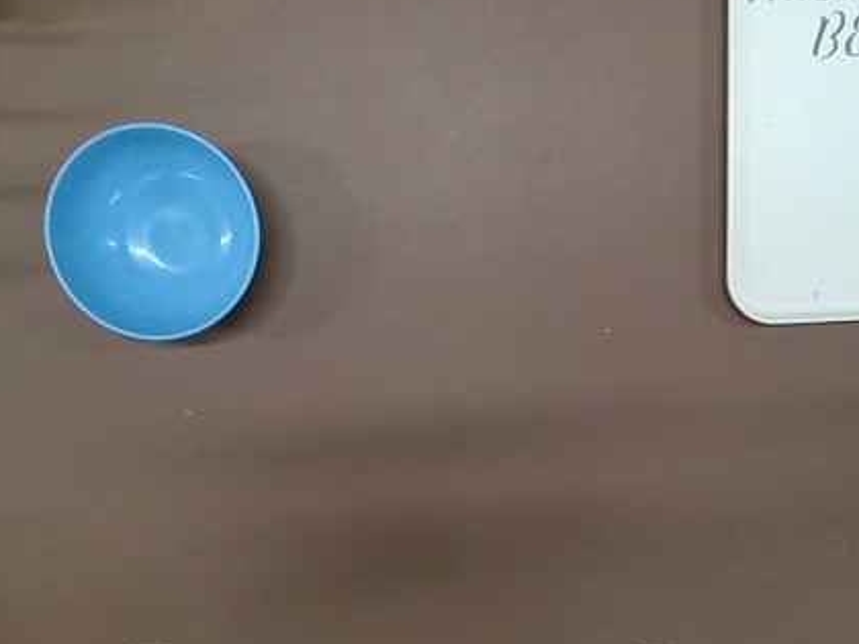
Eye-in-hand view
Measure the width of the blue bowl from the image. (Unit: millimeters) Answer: 130
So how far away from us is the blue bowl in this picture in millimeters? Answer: 529
